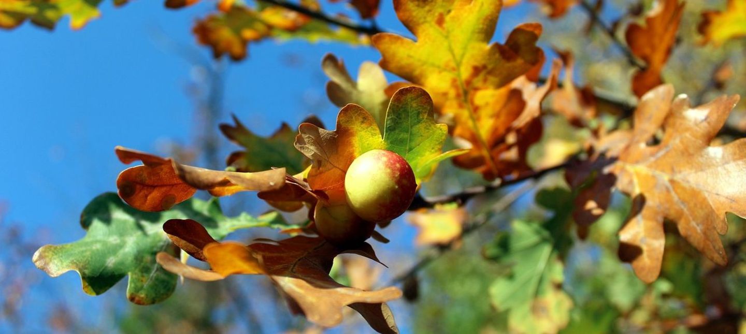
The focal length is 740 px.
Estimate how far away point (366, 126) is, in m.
0.196
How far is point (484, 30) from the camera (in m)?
0.240
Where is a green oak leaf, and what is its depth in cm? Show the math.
Position in the image: (134, 244)
Endpoints: (38, 266), (277, 215)
Apparent size = √((277 − 38)² + (266 − 215)²) = 244 px
Real size ≈ 7.6 cm
Depth = focal length × real size / apparent size = 740 × 7.6 / 244 = 23.0 cm
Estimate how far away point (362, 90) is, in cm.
26.6
